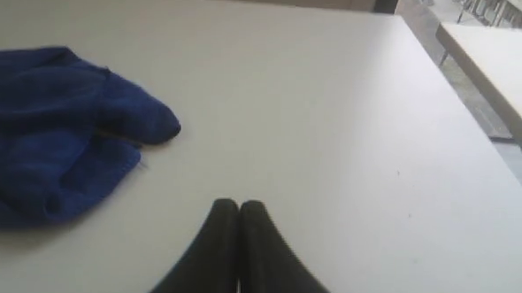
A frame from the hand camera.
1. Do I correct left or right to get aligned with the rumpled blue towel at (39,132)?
left
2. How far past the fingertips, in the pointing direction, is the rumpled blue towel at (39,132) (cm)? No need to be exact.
25 cm
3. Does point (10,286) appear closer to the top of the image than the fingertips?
no
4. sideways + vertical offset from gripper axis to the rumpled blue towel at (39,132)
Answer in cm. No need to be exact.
left 17 cm, then down 7 cm
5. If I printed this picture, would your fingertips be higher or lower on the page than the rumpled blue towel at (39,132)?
lower
